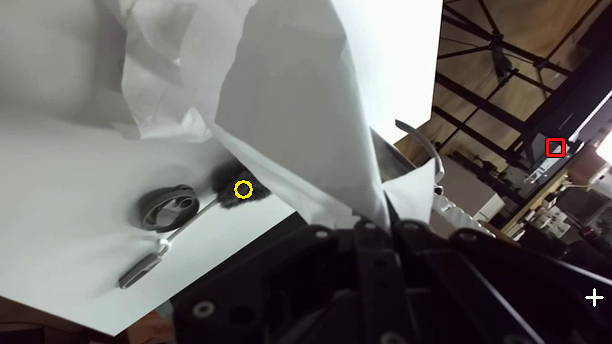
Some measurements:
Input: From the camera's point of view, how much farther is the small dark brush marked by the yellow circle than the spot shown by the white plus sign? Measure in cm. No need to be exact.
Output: Around 45 centimetres deeper.
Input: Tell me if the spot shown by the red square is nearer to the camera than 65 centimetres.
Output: no
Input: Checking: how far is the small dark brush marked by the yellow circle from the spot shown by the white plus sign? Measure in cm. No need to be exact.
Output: 49 centimetres
